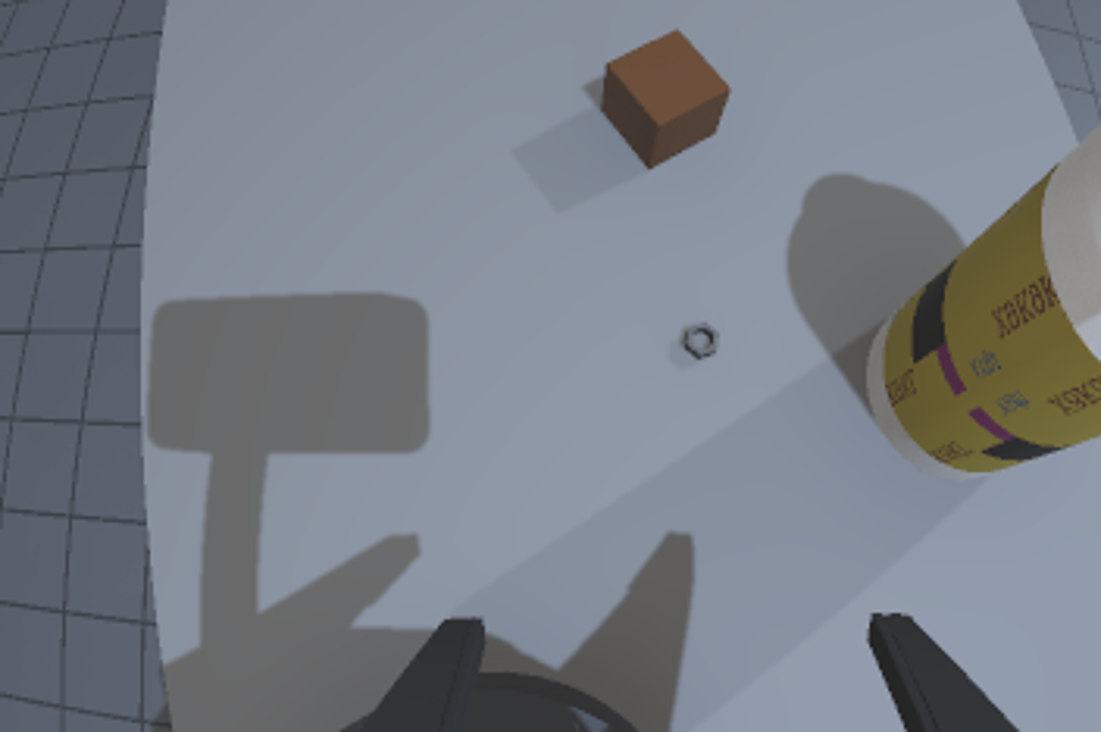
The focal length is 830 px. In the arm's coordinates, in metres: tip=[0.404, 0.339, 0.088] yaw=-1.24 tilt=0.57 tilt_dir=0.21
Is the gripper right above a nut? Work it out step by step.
Nut: at (708, 333)
Spot straight below the gripper: (632, 619)
Offset right in the image ≈ 0.024 m
Offset up in the image ≈ 0.088 m
Image right, in the arm's axes = (cos(yaw), sin(yaw)) = (cos(-1.24), sin(-1.24)) = (0.325, -0.946)
Image up, in the arm's axes = (-sin(yaw), cos(yaw)) = (0.946, 0.325)
Move = offset right · image right + offset up · image up = 0.024 · (0.325, -0.946) + 0.088 · (0.946, 0.325) = (0.091, 0.006) m
Target = tip + move = (0.404, 0.339) + (0.091, 0.006) = (0.495, 0.345) m
Length of the move = √(0.091² + 0.006²) = 0.091 m
Lined up (within 0.02 m)? 0.091 ≥ 0.02, so no
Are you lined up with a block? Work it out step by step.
Block: at (664, 98)
Spot straight below the gripper: (632, 619)
Offset right in the image ≈ 0.008 m
Offset up in the image ≈ 0.157 m
Image right, in the arm's axes = (cos(yaw), sin(yaw)) = (cos(-1.24), sin(-1.24)) = (0.325, -0.946)
Image up, in the arm's axes = (-sin(yaw), cos(yaw)) = (0.946, 0.325)
Move = offset right · image right + offset up · image up = 0.008 · (0.325, -0.946) + 0.157 · (0.946, 0.325) = (0.151, 0.043) m
Target = tip + move = (0.404, 0.339) + (0.151, 0.043) = (0.555, 0.382) m
Length of the move = √(0.151² + 0.043²) = 0.157 m
Lined up (within 0.02 m)? 0.157 ≥ 0.02, so no
